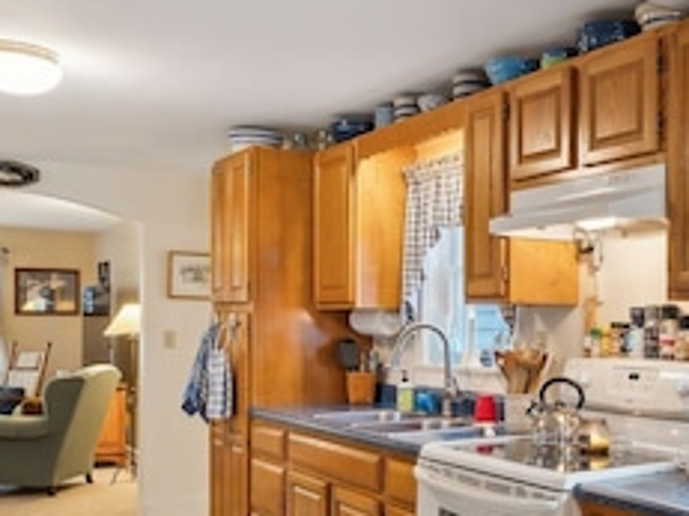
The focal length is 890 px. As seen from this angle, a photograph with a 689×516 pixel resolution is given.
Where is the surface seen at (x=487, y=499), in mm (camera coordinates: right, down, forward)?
(396, 671, 2439)

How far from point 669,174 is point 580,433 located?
3.03 feet

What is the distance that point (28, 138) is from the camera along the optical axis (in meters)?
5.66

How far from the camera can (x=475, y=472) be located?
99.7 inches

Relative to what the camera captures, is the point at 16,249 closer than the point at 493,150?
No

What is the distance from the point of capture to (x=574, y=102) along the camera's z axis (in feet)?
9.17

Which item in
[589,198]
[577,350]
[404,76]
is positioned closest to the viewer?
[589,198]

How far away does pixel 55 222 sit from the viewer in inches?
397

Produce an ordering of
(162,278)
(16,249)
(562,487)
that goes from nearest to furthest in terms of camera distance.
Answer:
1. (562,487)
2. (162,278)
3. (16,249)

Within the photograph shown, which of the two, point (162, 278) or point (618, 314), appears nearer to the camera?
point (618, 314)

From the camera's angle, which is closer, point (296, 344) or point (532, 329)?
point (532, 329)

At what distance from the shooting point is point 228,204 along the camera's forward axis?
16.4 feet

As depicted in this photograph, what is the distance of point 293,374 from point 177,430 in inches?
74.2

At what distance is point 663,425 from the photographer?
8.55 ft

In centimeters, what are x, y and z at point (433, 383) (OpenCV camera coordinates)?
(42, 58, 412)

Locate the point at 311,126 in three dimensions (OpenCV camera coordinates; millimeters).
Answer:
(-126, -669, 4875)

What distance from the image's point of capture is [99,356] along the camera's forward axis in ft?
33.9

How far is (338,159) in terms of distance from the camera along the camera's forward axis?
4468 millimetres

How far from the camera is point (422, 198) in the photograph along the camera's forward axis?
13.6ft

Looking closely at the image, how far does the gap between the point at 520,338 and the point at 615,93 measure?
1189 millimetres

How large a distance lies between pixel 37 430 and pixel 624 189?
18.7ft

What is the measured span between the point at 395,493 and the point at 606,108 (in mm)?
1485

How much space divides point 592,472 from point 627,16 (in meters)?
1.44
